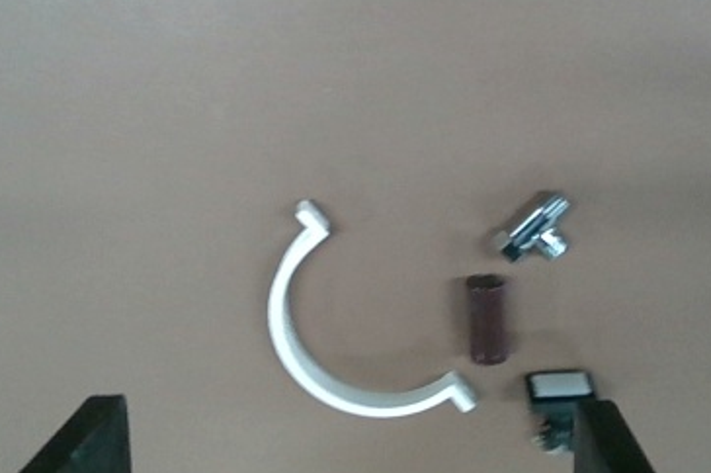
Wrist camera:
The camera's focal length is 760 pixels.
My fingers vs the dark cylinder at (485, 288): how far apart, left to right? Tell me briefly. Answer: About 7.2 cm to the right.
Is the dark cylinder at (485, 288) still farther away than 69 cm along the line the tool tip is pointing? True or false? Answer: False.
